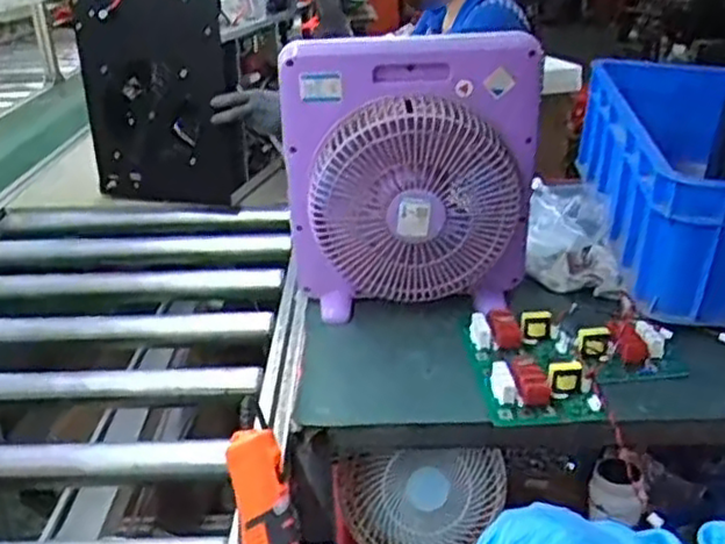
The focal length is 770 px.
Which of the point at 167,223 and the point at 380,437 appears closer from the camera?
the point at 380,437

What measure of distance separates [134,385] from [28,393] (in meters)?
0.136

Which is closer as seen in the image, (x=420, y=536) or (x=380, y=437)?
(x=380, y=437)

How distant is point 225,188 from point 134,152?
17.9 cm

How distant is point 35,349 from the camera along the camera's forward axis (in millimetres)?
1150

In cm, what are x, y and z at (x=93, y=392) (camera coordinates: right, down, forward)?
(-34.1, 15.3, 97.7)

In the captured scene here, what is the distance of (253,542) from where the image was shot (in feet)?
2.070

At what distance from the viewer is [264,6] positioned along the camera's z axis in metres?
1.407

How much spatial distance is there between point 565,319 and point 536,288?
0.122m

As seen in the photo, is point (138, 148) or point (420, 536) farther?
point (138, 148)

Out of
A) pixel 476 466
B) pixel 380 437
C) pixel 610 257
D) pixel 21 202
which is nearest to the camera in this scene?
pixel 380 437

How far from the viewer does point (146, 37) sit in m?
1.275

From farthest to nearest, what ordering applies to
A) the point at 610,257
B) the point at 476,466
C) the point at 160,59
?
the point at 160,59 > the point at 610,257 > the point at 476,466

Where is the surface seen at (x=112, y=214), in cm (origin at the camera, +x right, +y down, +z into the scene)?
(-45.0, -10.3, 138.4)

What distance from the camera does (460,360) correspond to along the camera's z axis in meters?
0.890

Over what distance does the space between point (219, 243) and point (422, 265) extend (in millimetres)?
490

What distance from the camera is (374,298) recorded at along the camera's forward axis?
98.1cm

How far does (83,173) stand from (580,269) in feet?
3.040

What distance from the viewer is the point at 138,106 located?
136.1 cm

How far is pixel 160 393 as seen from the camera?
0.975 m

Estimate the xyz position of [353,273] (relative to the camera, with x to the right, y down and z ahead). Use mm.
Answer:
(-11, 2, 961)

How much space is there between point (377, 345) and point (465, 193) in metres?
0.211

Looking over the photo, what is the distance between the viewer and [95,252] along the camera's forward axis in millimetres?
1361
